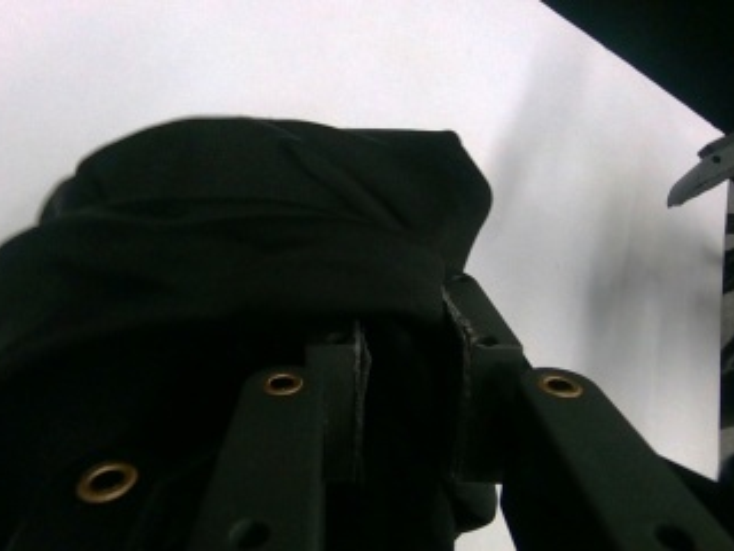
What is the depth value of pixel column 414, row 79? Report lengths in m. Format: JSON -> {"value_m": 0.279}
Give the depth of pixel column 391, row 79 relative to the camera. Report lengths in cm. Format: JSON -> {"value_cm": 27.2}
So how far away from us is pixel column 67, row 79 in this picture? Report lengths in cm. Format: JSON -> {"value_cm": 19.7}
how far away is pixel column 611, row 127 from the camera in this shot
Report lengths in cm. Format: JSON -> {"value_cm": 33.9}
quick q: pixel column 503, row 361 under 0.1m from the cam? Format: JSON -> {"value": true}
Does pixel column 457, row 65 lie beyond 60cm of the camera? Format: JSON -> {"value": false}
